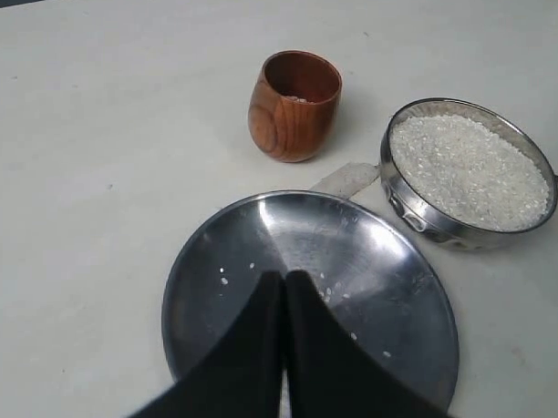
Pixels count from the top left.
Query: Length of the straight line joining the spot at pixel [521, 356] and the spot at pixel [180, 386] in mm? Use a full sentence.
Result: The direct distance between the spot at pixel [521, 356] and the spot at pixel [180, 386] works out to 337 millimetres.
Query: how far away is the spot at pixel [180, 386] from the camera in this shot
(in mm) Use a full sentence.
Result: The estimated depth of the spot at pixel [180, 386] from the camera is 69 millimetres.
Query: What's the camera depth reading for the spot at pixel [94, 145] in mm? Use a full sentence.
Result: In camera coordinates, the spot at pixel [94, 145] has a depth of 371 millimetres.
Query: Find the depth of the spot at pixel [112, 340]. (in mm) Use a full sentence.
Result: From the lens, the spot at pixel [112, 340] is about 289 millimetres away.
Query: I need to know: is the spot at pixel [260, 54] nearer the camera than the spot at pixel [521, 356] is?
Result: no
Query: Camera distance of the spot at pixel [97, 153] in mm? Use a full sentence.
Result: Relative to the camera, the spot at pixel [97, 153] sits at a depth of 367 millimetres.
